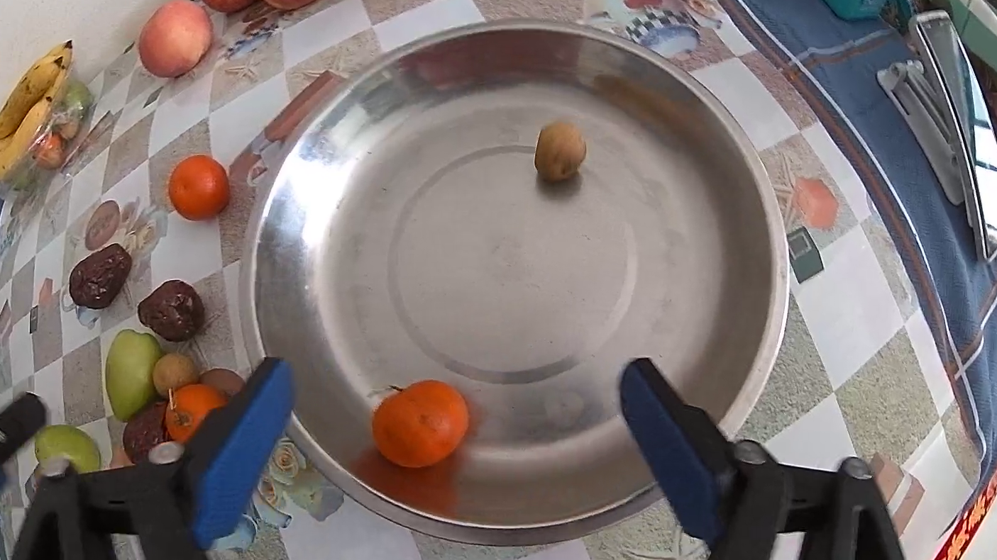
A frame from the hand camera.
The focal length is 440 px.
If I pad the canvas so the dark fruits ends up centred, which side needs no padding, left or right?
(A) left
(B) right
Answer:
(B)
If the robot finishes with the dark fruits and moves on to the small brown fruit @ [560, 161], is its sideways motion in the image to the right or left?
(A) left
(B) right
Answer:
(B)
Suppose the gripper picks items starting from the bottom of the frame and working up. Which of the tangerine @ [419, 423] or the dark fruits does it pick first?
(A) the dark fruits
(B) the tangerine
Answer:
(B)
